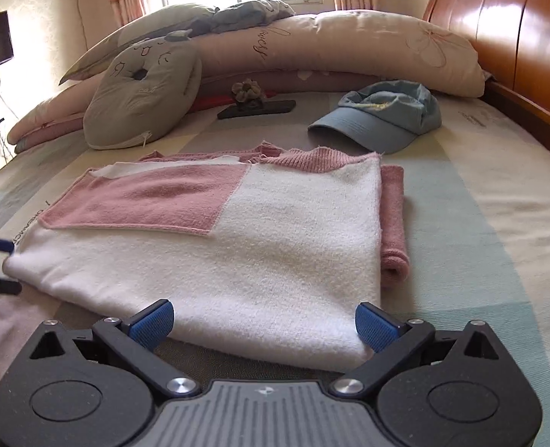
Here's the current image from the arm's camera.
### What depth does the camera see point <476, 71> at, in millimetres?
506 millimetres.

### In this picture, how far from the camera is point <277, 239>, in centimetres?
22 centimetres.

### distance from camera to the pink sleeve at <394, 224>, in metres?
0.23 metres.

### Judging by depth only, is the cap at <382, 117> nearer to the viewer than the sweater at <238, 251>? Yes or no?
No.

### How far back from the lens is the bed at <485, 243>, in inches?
8 inches.

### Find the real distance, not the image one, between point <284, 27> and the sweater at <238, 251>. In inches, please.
25 inches.

